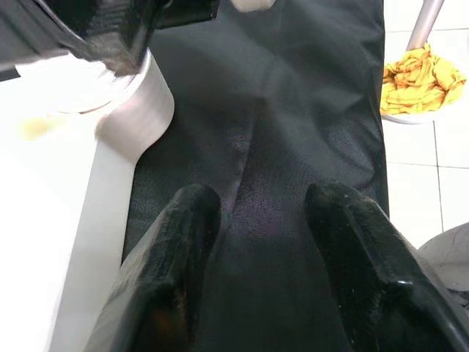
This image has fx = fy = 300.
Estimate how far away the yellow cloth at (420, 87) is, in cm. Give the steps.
True size ≈ 18.0 cm
Edges: (406, 53), (429, 110)
Apparent size = √((429 - 406)² + (110 - 53)²) = 61 px
Depth = focal length · true size / apparent size = 300 · 18.0 / 61 = 88.5 cm
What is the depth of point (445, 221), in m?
0.769
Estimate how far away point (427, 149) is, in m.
0.846
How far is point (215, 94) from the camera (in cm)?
15.7
